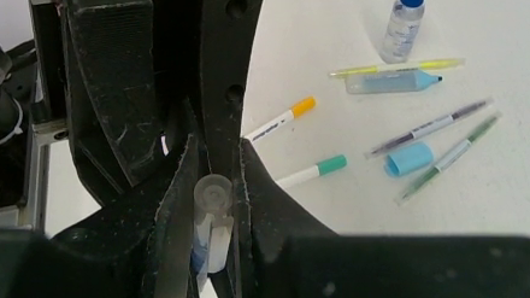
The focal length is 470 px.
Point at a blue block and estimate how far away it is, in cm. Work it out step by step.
Pixel: (411, 158)
Endpoints: (386, 169), (431, 150)
Apparent size = sqrt((431 - 386)**2 + (169 - 150)**2) = 49 px
Physical size ~ 4.8 cm
Distance = focal length * physical size / apparent size = 470 * 4.8 / 49 = 46.0 cm
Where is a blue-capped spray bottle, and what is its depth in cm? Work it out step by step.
Pixel: (406, 17)
Endpoints: (391, 9), (421, 19)
Apparent size = sqrt((421 - 391)**2 + (19 - 9)**2) = 32 px
Physical size ~ 3.1 cm
Distance = focal length * physical size / apparent size = 470 * 3.1 / 32 = 45.5 cm
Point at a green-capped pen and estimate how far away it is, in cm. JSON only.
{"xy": [314, 170], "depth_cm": 47.0}
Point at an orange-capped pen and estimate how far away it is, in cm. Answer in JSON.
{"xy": [280, 118], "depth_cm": 50.5}
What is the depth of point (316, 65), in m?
0.541
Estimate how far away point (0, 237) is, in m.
0.034
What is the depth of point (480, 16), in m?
0.558
